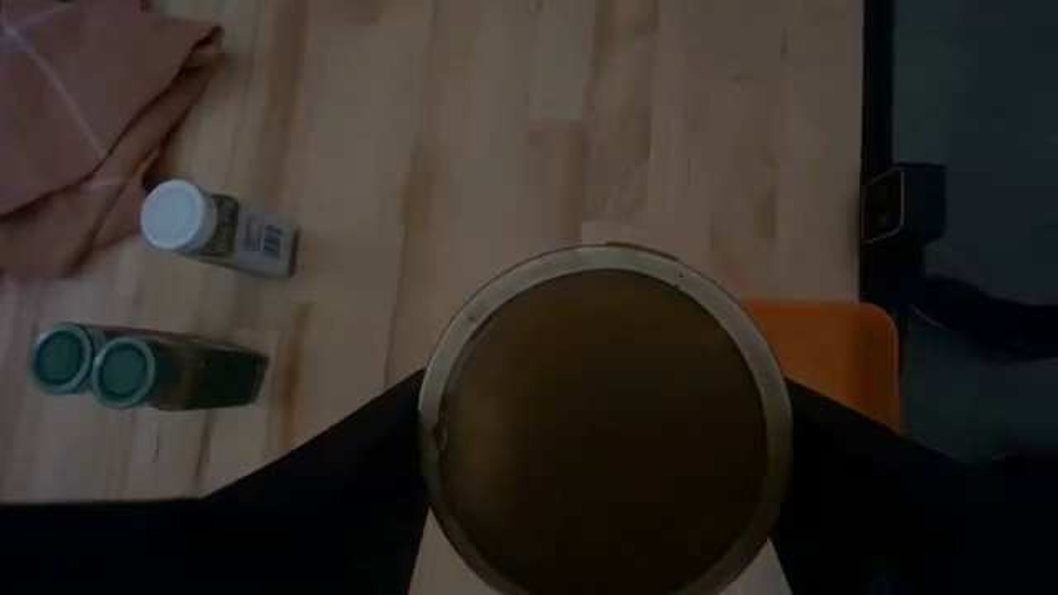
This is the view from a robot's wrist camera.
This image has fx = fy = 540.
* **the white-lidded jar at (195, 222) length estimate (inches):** 4
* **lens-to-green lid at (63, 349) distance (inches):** 13
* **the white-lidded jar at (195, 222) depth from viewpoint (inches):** 13
